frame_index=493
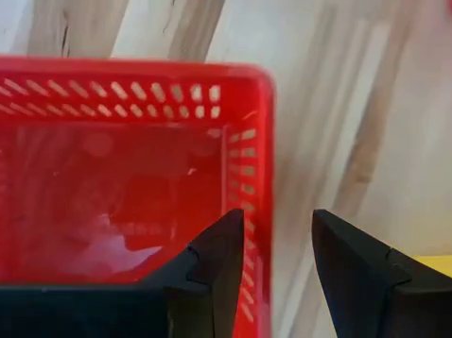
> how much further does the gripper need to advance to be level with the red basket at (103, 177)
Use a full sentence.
Moving straight along its axis, the tool tip reaches the level of the red basket at (103, 177) after 4.1 cm.
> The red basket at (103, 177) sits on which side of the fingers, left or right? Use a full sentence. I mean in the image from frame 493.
Horizontally, the red basket at (103, 177) is offset from the gripper to the left.
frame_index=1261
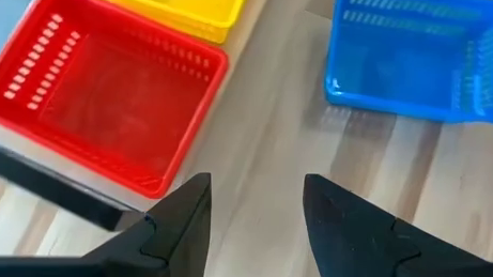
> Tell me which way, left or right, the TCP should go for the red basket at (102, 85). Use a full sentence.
The lateral correction needed for the red basket at (102, 85) is to the left.
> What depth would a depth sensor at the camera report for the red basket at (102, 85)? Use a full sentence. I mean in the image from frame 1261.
The distance from the camera to the red basket at (102, 85) is 31.1 cm.
